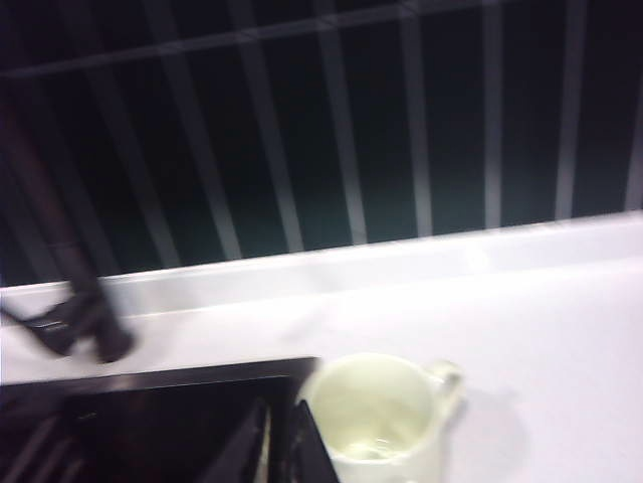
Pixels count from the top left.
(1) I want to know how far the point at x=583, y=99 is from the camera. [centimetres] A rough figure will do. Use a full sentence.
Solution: From where the picture was taken, the point at x=583, y=99 is about 47 cm away.
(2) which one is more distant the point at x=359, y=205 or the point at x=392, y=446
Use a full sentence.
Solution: Of the point at x=359, y=205 and the point at x=392, y=446, the camera is farther from the point at x=359, y=205.
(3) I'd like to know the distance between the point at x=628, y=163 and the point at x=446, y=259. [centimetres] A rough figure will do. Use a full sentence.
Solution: distance from the point at x=628, y=163 to the point at x=446, y=259 is roughly 22 cm
